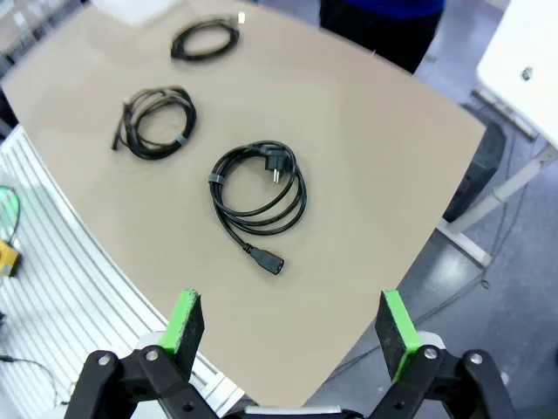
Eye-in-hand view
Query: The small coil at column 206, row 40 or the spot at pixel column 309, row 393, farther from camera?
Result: small coil at column 206, row 40
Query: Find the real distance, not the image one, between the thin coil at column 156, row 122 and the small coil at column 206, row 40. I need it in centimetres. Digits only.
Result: 23.2
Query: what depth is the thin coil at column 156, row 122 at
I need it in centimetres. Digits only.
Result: 52.4
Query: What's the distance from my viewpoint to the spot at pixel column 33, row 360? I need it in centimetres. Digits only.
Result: 52.0
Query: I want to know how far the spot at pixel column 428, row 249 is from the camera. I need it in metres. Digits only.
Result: 1.316
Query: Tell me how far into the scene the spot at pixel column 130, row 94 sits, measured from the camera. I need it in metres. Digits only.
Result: 0.557
